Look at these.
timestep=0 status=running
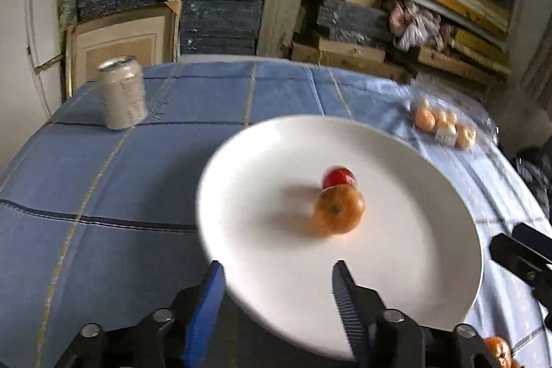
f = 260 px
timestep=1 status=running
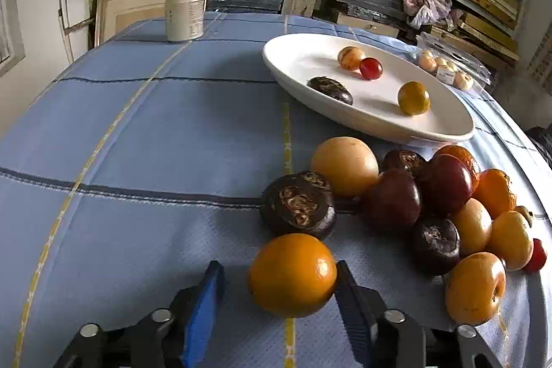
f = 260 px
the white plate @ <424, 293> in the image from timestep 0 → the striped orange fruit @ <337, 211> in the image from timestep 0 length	0.102 m.
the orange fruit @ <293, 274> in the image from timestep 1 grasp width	0.036 m.
